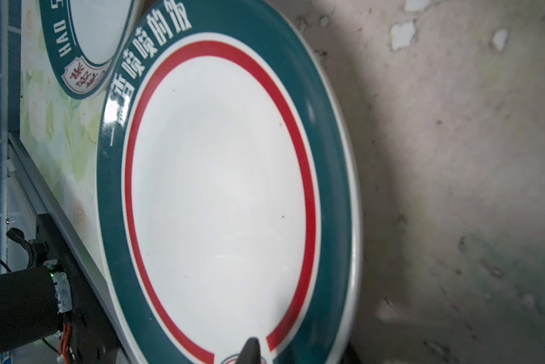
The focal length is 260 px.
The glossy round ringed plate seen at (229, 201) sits 0.12 m from the camera.
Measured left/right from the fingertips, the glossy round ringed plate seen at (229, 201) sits 0.03 m to the left.
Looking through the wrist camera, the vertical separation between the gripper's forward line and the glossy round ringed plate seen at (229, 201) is 0.03 m up.
